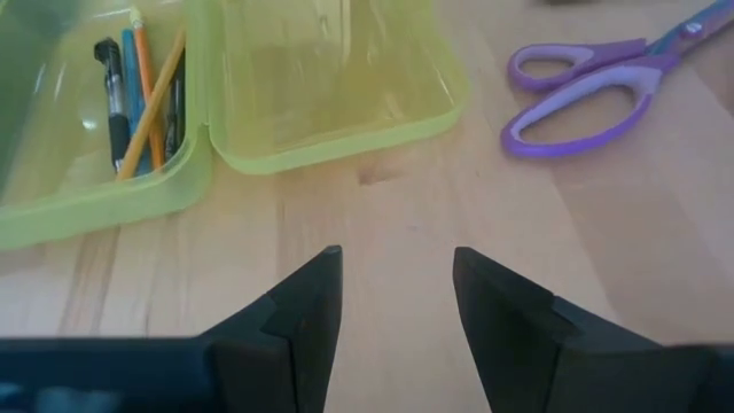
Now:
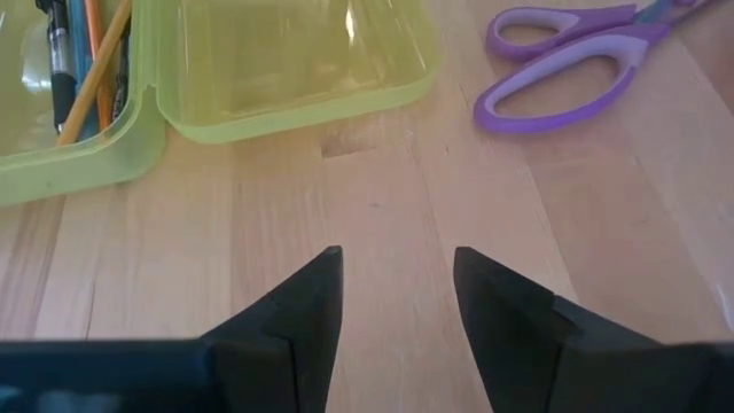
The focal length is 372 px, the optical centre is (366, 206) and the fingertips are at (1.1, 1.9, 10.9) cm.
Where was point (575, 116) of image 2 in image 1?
[597, 141]
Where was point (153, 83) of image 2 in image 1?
[205, 121]
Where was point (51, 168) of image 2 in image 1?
[115, 199]
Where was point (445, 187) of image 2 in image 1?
[478, 209]
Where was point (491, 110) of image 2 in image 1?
[517, 138]
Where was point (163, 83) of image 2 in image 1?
[214, 121]
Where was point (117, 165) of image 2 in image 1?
[172, 196]
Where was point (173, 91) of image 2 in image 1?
[222, 128]
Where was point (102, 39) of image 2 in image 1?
[155, 84]
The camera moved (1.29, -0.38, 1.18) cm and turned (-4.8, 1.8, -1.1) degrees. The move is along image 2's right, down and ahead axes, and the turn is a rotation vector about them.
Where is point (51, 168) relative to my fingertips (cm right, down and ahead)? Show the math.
In image 1: (115, 199)
Lens distortion: small
Corrected for the turn = (115, 199) rotated by (4.8, -1.8, 1.1) degrees = (97, 162)
Disparity in x = 97 - 51 = 46 px
Pixels from centre = 97 - 366 = -269 px
Depth = (focal length × move right - pixels from centre × move ahead) / disparity = (372 × 1.29 - (-269) × 1.18) / 46 = (479.88 - (-317.42)) / 46 = 797.3 / 46 = 17.3 cm
Right of the camera ≈ -14.9 cm
Down from the camera ≈ -1.8 cm
From the fingertips = (right, down, depth) - fingertips = (-14.9, -1.8, 17.3) - (1.1, 1.9, 10.9) = (-16.0, -3.7, 6.4) cm
Would closing now pinch that exact spot? no
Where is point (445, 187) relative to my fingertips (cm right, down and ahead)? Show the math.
In image 1: (478, 209)
Lens distortion: small
Corrected for the turn = (478, 209) rotated by (4.8, -1.8, 1.1) degrees = (466, 180)
Disparity in x = 466 - 445 = 21 px
Pixels from centre = 466 - 366 = 100 px
Depth = (focal length × move right - pixels from centre × move ahead) / disparity = (372 × 1.29 - 100 × 1.18) / 21 = (479.88 - 118) / 21 = 361.88 / 21 = 17.2 cm
Right of the camera = (x - centre x) × depth / focal length = (445 - 366) × 17.2 / 372 = 3.7 cm
Down from the camera = (y - centre y) × depth / focal length = (187 - 206) × 17.2 / 372 = -0.9 cm
From the fingertips = (right, down, depth) - fingertips = (3.7, -0.9, 17.2) - (1.1, 1.9, 10.9) = (2.6, -2.8, 6.3) cm
Would closing now pinch that exact spot? no
